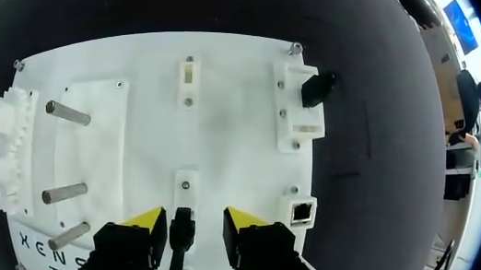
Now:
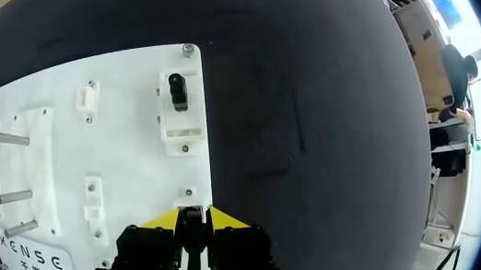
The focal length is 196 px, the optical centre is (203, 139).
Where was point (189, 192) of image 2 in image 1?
[295, 189]
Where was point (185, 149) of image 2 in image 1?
[296, 147]
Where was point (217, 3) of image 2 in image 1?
[303, 8]
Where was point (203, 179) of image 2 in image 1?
[305, 177]
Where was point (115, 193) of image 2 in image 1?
[216, 189]
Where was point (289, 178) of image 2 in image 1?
[360, 180]
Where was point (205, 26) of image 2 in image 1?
[298, 29]
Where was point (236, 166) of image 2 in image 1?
[326, 166]
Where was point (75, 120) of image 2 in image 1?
[166, 100]
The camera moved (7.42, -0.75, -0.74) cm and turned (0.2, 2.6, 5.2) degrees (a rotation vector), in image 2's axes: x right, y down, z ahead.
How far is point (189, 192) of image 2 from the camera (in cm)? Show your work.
Same point in image 1: (295, 189)
Lens distortion: too large to triangulate
Depth by eye ~ 14.0 cm
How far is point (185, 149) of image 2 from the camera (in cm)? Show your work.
Same point in image 1: (296, 147)
Lens distortion: too large to triangulate
Depth by eye ~ 14.0 cm
